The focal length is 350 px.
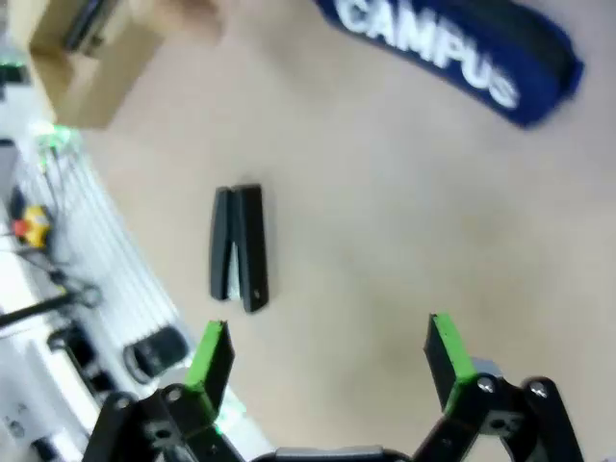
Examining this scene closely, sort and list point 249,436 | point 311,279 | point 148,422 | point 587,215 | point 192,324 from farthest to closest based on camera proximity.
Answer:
point 249,436 → point 192,324 → point 311,279 → point 587,215 → point 148,422

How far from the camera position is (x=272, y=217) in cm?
33.3

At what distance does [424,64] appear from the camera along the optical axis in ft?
0.809

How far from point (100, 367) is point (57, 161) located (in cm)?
50.3

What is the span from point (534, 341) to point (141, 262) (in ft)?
2.034

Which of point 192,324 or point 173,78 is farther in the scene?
point 192,324

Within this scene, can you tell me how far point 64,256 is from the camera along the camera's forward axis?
0.717 meters

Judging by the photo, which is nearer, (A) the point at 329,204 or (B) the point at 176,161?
(A) the point at 329,204

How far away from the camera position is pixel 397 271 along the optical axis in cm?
29.9

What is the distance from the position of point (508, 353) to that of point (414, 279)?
11.6 centimetres

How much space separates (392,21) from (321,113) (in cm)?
10.2

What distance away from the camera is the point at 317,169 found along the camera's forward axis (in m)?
0.308

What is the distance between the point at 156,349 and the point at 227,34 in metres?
0.507

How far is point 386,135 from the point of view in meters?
0.279

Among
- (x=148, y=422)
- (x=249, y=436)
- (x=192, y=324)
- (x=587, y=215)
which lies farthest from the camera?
(x=249, y=436)

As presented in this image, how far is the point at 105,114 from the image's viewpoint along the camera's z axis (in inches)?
14.81

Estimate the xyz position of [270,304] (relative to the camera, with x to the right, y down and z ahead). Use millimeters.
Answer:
(-37, 68, 353)

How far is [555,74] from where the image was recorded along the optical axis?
16.2cm

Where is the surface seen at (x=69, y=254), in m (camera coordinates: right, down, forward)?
(-0.567, 0.039, 0.704)

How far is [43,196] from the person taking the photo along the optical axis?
0.709 meters

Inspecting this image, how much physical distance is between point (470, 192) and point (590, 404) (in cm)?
26.0

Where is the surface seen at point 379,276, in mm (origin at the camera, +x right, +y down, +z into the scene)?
(64, 34, 306)
